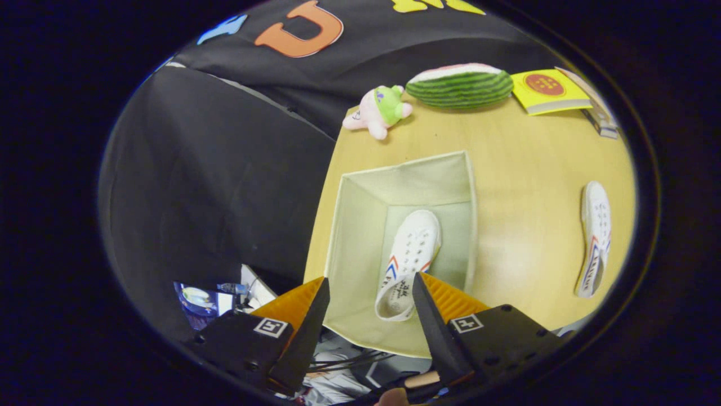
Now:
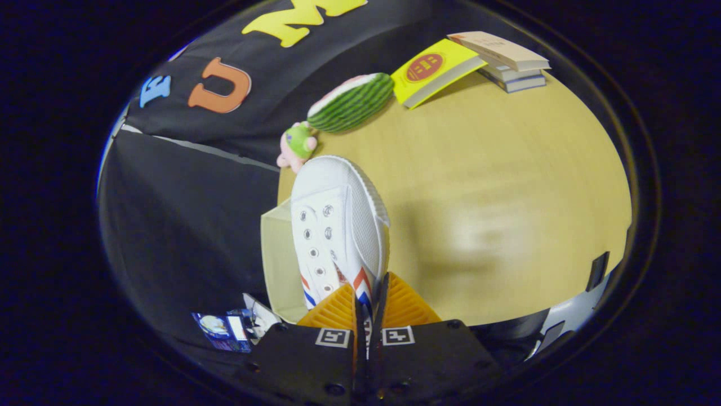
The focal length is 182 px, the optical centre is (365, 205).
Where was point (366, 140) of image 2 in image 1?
[480, 126]
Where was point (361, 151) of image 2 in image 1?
[473, 137]
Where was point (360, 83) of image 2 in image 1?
[491, 71]
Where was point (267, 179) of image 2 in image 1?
[311, 140]
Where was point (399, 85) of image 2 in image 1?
[519, 89]
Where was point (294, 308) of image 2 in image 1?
[345, 311]
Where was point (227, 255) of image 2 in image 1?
[239, 218]
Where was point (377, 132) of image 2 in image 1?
[492, 123]
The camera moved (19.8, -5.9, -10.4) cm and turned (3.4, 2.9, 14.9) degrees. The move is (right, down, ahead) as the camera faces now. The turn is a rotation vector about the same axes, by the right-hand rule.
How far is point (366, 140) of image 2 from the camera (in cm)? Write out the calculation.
Match in image 1: (480, 126)
Lens distortion: too large to triangulate
Estimated depth ≈ 46.9 cm
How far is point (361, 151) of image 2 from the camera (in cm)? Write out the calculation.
Match in image 1: (473, 137)
Lens distortion: too large to triangulate
Estimated depth ≈ 46.8 cm
